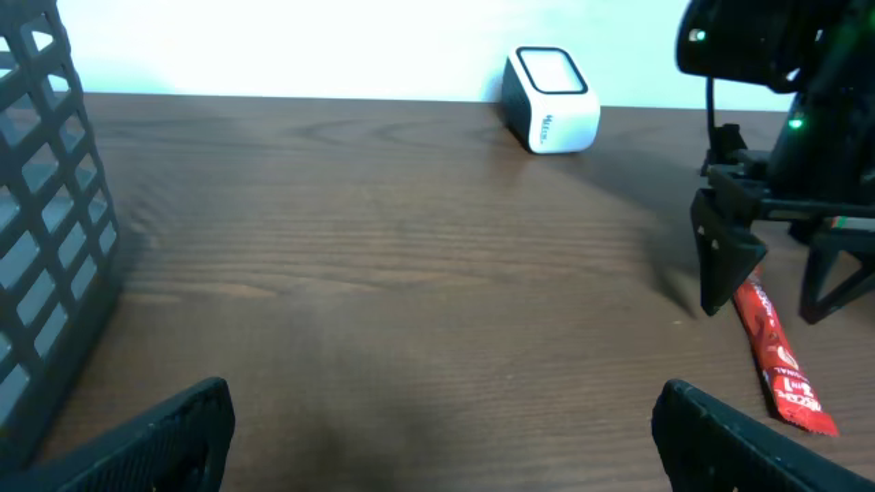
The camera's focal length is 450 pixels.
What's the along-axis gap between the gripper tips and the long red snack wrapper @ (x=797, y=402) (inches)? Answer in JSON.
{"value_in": 5.3}
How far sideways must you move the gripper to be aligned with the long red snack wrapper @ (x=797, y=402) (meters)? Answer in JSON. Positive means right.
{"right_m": 0.224}
